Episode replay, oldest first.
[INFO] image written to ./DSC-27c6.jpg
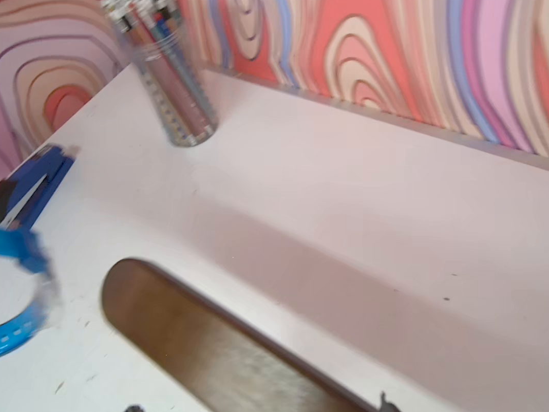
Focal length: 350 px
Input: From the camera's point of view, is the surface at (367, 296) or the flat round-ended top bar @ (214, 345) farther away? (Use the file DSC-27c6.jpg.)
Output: surface at (367, 296)
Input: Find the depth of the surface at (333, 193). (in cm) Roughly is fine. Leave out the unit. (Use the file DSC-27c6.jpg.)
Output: 43
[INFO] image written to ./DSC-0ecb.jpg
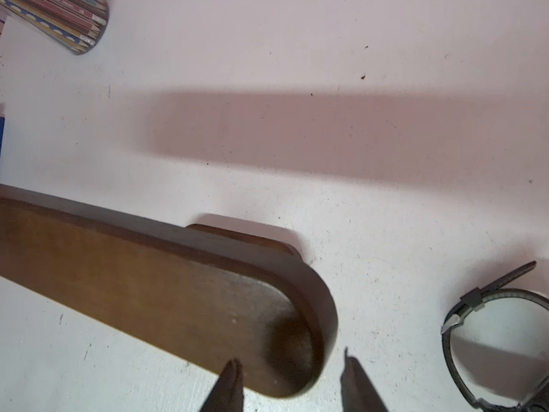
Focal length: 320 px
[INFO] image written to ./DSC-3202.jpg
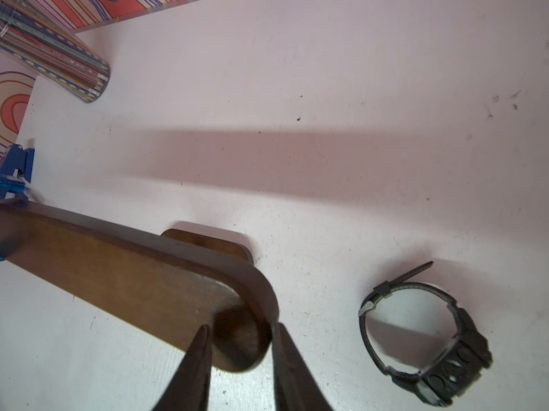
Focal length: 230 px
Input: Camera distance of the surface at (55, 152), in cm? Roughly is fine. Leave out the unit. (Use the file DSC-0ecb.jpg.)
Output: 44
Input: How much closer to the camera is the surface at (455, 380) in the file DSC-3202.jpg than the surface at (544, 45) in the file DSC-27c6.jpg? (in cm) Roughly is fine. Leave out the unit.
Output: 22
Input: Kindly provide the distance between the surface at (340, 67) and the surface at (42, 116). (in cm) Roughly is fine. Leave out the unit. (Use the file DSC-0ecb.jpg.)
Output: 43
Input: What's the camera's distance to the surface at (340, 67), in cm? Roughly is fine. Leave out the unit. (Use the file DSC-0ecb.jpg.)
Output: 28
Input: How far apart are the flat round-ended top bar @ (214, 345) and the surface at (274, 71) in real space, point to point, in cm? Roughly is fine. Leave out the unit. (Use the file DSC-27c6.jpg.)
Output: 49
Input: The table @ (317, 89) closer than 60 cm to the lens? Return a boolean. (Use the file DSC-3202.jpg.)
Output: True
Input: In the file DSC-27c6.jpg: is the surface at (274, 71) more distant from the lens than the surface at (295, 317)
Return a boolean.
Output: True
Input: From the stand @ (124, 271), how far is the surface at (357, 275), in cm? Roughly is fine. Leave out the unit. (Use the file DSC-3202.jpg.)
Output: 20
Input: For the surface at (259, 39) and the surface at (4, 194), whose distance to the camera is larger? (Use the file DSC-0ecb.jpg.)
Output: surface at (259, 39)
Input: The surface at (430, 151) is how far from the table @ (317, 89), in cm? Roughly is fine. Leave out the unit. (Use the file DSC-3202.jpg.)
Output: 13
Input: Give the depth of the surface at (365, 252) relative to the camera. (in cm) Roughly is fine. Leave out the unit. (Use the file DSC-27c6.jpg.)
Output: 38
